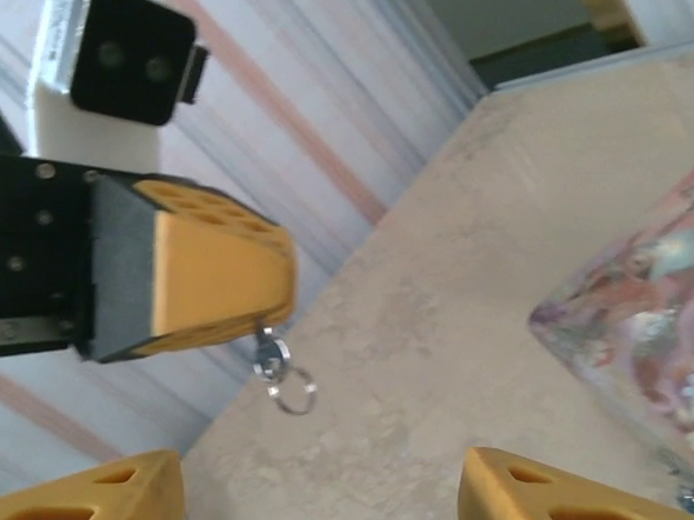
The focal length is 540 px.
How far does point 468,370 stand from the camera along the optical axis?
18.34 inches

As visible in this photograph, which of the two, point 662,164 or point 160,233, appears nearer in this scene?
point 160,233

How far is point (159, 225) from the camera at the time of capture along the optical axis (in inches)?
5.81

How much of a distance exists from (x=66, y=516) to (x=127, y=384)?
722mm

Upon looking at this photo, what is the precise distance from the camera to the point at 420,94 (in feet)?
2.840

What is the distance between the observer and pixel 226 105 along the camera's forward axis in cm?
74.1

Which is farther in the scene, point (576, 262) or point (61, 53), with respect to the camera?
point (576, 262)

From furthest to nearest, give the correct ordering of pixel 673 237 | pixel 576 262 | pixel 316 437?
pixel 316 437, pixel 576 262, pixel 673 237

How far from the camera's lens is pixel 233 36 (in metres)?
0.732

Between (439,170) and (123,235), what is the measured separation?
2.167 ft

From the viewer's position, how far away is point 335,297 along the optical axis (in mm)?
726

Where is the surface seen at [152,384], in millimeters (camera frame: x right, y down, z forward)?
(-273, 174, 742)

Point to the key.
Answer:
[273, 360]

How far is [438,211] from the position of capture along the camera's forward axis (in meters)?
0.697

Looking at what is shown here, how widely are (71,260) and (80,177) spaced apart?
0.028m

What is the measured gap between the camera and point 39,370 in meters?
0.676

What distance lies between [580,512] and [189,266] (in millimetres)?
110

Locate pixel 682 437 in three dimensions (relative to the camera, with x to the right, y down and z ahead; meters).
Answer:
(0.139, 0.074, 0.229)
